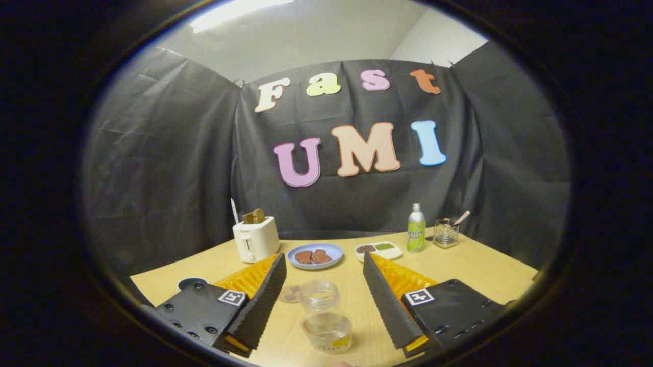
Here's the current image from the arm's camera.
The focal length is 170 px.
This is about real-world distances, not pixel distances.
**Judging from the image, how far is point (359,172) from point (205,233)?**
1.003 m.

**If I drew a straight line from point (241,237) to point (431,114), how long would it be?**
1.162 m.

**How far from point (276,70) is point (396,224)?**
1.698 m.

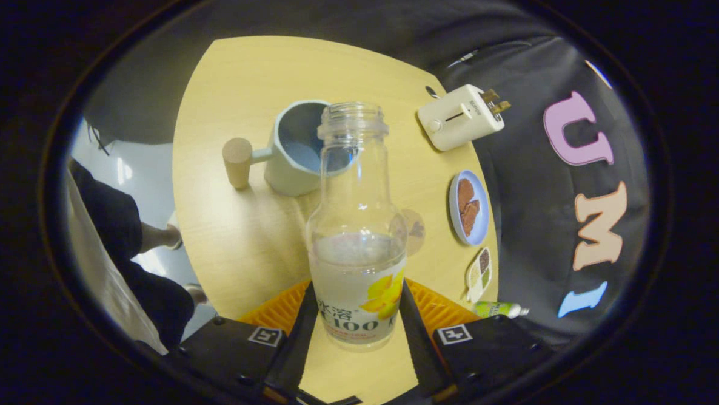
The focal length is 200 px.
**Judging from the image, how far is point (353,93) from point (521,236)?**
0.835 m.

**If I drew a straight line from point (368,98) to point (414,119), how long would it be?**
0.128 m.

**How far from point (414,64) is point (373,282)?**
0.952 m.

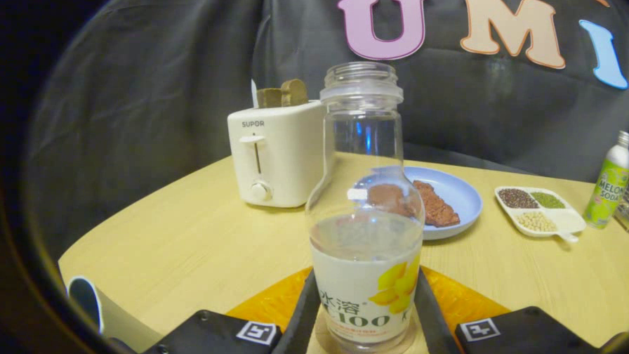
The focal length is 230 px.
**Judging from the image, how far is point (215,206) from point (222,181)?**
0.123 m.

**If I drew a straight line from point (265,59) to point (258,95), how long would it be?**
0.612 m.

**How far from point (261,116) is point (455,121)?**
0.538 m.

